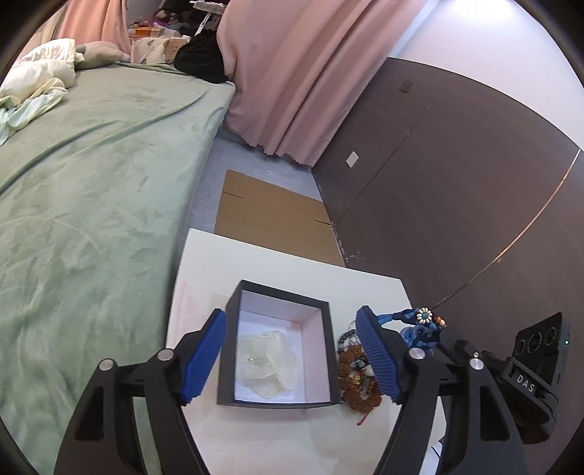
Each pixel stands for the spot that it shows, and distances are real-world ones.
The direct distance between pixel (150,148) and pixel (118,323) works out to 14 inches.
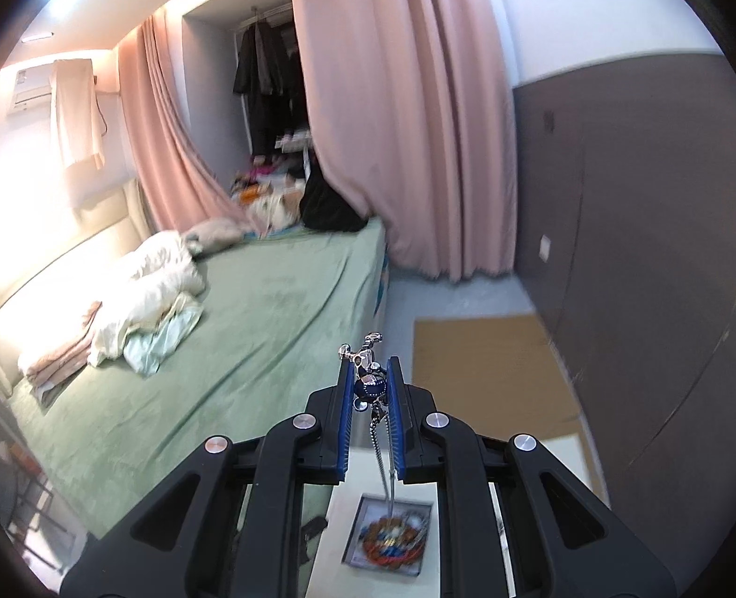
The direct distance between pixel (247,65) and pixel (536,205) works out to 82 inches.
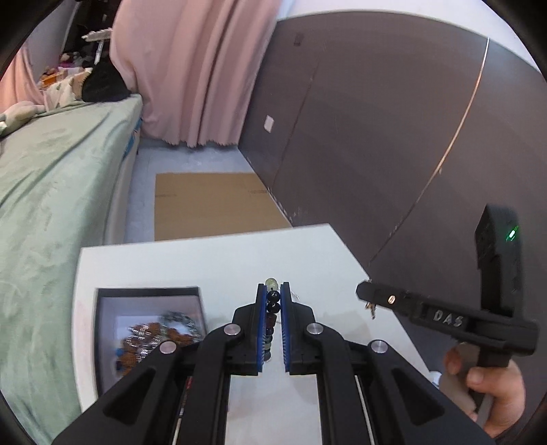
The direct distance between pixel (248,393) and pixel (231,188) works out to 46 inches.
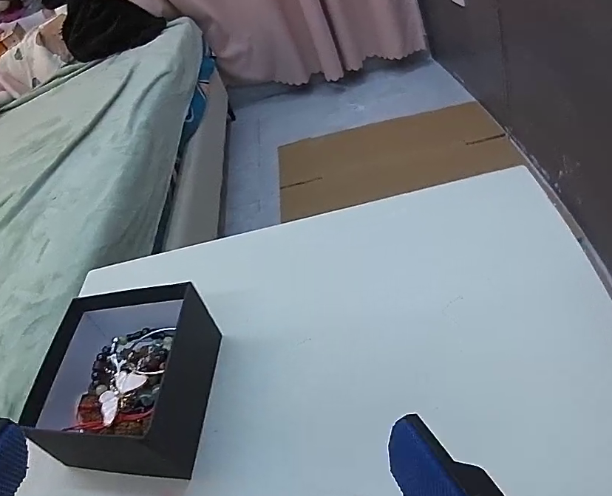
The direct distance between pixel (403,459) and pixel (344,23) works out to 66 inches.
